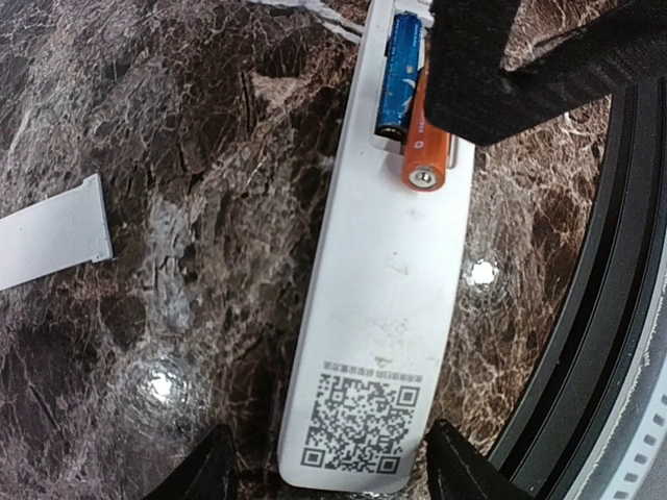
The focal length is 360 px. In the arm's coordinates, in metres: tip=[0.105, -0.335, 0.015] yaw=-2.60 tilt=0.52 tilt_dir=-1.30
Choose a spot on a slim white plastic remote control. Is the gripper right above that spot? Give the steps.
Slim white plastic remote control: pixel (385, 271)
Where the gripper would land: (333, 441)
Error right in the picture ~ 0.011 m
Error up in the picture ~ 0.049 m
Picture right, in the arm's axes = (cos(yaw), sin(yaw)) = (cos(-2.60), sin(-2.60)) = (-0.857, -0.516)
Picture up, in the arm's axes = (-sin(yaw), cos(yaw)) = (0.516, -0.857)
Move = error right * picture right + error up * picture up = 0.011 * (-0.857, -0.516) + 0.049 * (0.516, -0.857) = (0.016, -0.048) m
New position = tip + move = (0.105, -0.335) + (0.016, -0.048) = (0.121, -0.383) m
Length of the move = sqrt(0.016**2 + (-0.048)**2) = 0.051 m
Lined up (within 0.02 m)? 0.051 >= 0.02, so no
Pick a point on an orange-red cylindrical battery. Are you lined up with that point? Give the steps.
Orange-red cylindrical battery: pixel (425, 156)
Where the gripper would land: (333, 441)
Error right in the picture ~ 0.017 m
Error up in the picture ~ 0.073 m
Picture right, in the arm's axes = (cos(yaw), sin(yaw)) = (cos(-2.60), sin(-2.60)) = (-0.857, -0.516)
Picture up, in the arm's axes = (-sin(yaw), cos(yaw)) = (0.516, -0.857)
Move = error right * picture right + error up * picture up = 0.017 * (-0.857, -0.516) + 0.073 * (0.516, -0.857) = (0.023, -0.071) m
New position = tip + move = (0.105, -0.335) + (0.023, -0.071) = (0.128, -0.406) m
Length of the move = sqrt(0.023**2 + (-0.071)**2) = 0.075 m
Lined up (within 0.02 m)? 0.075 >= 0.02, so no
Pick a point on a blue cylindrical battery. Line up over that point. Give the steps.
Blue cylindrical battery: pixel (400, 73)
Where the gripper would land: (333, 441)
Error right in the picture ~ 0.018 m
Error up in the picture ~ 0.101 m
Picture right, in the arm's axes = (cos(yaw), sin(yaw)) = (cos(-2.60), sin(-2.60)) = (-0.857, -0.516)
Picture up, in the arm's axes = (-sin(yaw), cos(yaw)) = (0.516, -0.857)
Move = error right * picture right + error up * picture up = 0.018 * (-0.857, -0.516) + 0.101 * (0.516, -0.857) = (0.037, -0.096) m
New position = tip + move = (0.105, -0.335) + (0.037, -0.096) = (0.142, -0.431) m
Length of the move = sqrt(0.037**2 + (-0.096)**2) = 0.103 m
Already lined up (within 0.02 m)? 0.103 >= 0.02, so no
